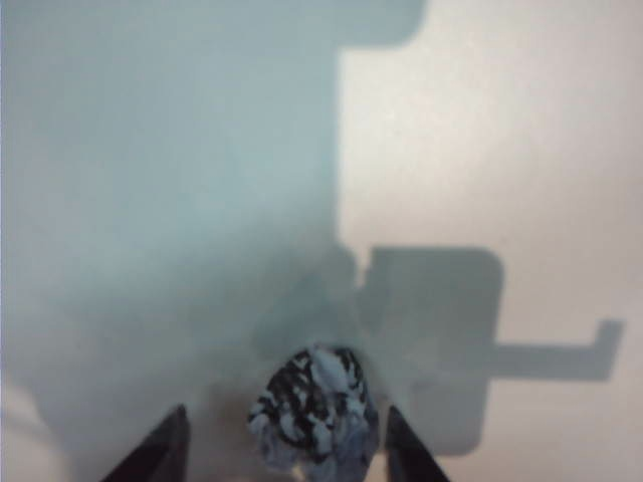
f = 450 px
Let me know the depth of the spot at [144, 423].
Around 13.3 centimetres.
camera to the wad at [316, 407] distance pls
10.1 centimetres.
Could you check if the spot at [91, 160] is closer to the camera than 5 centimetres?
No
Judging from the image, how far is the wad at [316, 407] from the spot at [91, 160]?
roughly 7.4 centimetres
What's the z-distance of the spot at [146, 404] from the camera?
Roughly 13.0 centimetres.
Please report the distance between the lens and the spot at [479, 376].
Approximately 12.0 centimetres.
